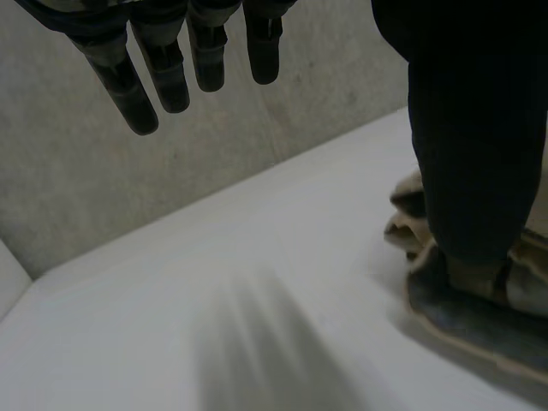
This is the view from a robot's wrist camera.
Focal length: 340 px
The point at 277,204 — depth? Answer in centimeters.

Approx. 58.1 centimeters.

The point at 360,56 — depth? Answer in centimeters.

Approx. 75.6 centimeters.

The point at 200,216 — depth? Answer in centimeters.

Approx. 64.8 centimeters.

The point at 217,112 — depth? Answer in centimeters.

Approx. 69.5 centimeters.

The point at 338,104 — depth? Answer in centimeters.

Approx. 77.0 centimeters.

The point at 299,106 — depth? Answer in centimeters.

Approx. 74.4 centimeters.

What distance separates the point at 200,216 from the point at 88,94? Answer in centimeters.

Approx. 30.5 centimeters.

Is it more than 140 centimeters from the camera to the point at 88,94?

No.

